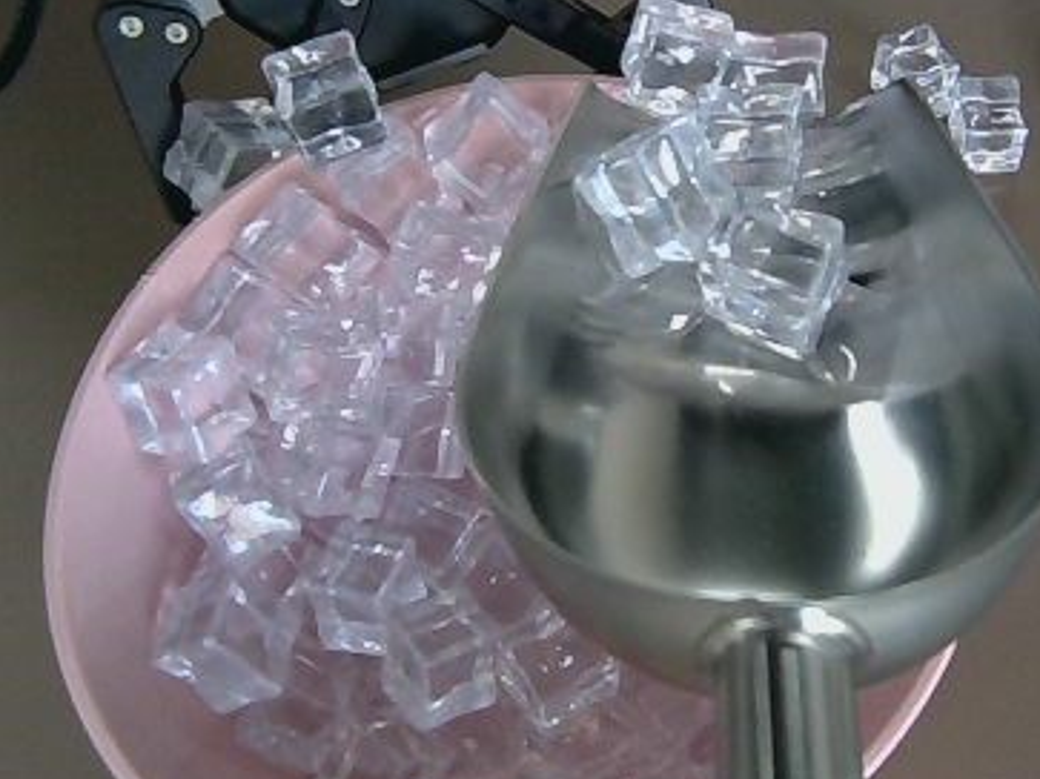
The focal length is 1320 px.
A grasp on the ice at 325,98 requires a jaw opening of about 0.9 in.
As the crow flies, the scoop at 772,528 to the ice at 325,98 is 7.6 in.
From where the picture was taken, the ice at 325,98 is about 12.0 in away.
